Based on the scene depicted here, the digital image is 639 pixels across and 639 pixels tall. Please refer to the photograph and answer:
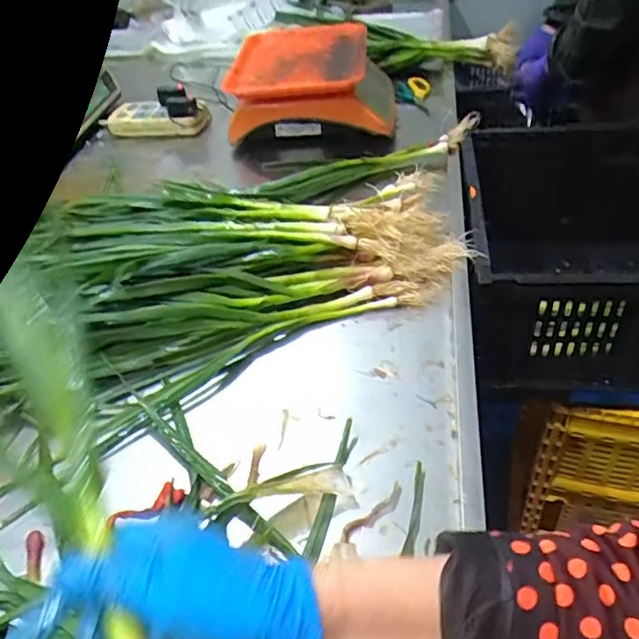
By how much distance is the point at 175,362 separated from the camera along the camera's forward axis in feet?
2.21

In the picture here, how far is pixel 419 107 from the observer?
1.07 meters

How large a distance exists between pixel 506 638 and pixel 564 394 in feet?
1.90

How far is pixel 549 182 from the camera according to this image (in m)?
1.00

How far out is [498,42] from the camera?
1081 millimetres

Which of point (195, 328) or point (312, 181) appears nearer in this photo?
point (195, 328)

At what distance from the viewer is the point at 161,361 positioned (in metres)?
0.67

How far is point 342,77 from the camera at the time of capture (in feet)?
3.12

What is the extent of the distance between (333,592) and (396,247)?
48.2cm

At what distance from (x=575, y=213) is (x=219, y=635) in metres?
0.98

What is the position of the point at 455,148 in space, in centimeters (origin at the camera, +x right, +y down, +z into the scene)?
(20.6, -25.9, 89.8)

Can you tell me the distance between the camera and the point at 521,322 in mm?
744

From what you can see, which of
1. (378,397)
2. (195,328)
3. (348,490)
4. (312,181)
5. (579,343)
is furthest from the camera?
(312,181)

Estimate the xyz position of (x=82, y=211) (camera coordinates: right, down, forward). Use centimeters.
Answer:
(-35.1, -16.1, 87.8)

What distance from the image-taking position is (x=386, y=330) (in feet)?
2.25

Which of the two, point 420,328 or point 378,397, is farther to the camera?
point 420,328

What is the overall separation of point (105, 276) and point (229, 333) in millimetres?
157

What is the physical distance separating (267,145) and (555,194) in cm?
50.7

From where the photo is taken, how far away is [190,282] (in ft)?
2.27

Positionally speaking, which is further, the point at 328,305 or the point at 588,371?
the point at 588,371

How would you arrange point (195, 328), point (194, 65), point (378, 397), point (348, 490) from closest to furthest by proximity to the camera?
point (348, 490)
point (378, 397)
point (195, 328)
point (194, 65)

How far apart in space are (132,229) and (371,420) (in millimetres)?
436

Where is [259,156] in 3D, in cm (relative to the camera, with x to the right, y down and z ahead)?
(-10.6, -28.8, 104.6)
